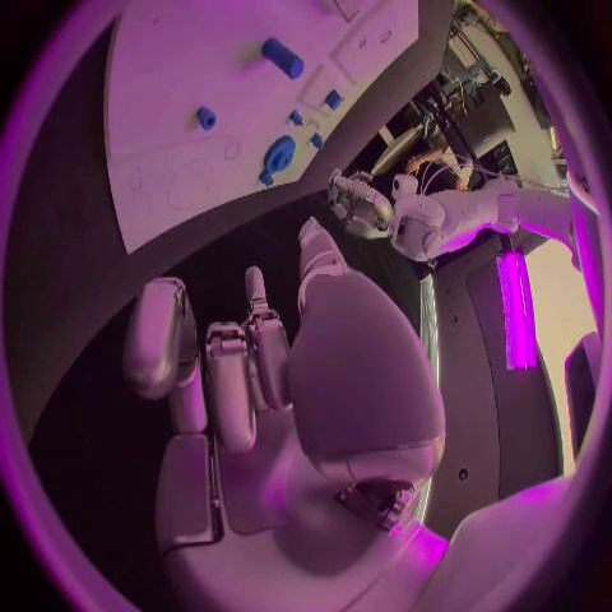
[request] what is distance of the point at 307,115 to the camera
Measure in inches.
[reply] 8.0 in or so.
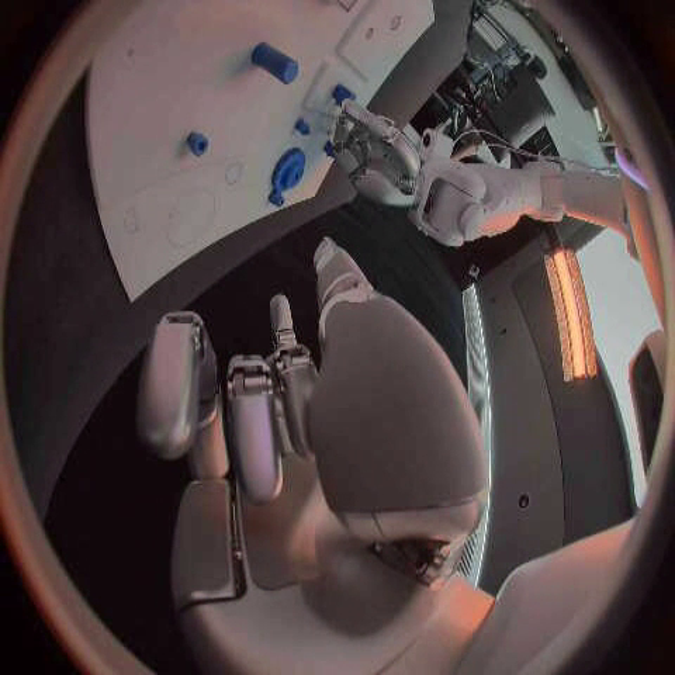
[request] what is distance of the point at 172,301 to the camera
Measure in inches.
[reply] 8.5 in or so.
